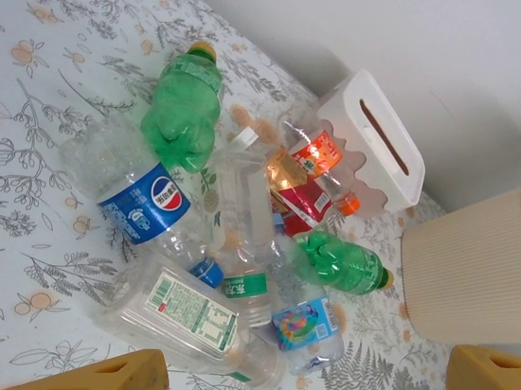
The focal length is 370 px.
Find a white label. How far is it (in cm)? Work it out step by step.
Location: (213, 324)
Edge pixels: (185, 328), (204, 297)
Apparent size = sqrt((204 - 185)^2 + (328 - 297)^2) = 36 px
Real size: about 2.6 cm
Distance = focal length * real size / apparent size = 370 * 2.6 / 36 = 26.7 cm
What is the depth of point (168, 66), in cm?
34.4
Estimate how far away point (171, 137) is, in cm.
30.1
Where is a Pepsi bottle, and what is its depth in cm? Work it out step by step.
Location: (110, 163)
Edge pixels: (120, 229), (177, 187)
Apparent size = sqrt((177 - 120)^2 + (229 - 187)^2) = 71 px
Real size: about 5.3 cm
Distance = focal length * real size / apparent size = 370 * 5.3 / 71 = 27.6 cm
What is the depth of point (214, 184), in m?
0.338
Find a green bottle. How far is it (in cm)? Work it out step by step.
Location: (177, 125)
Edge pixels: (152, 99), (219, 111)
Apparent size = sqrt((219 - 152)^2 + (111 - 99)^2) = 68 px
Real size: about 5.8 cm
Distance = focal length * real size / apparent size = 370 * 5.8 / 68 = 31.6 cm
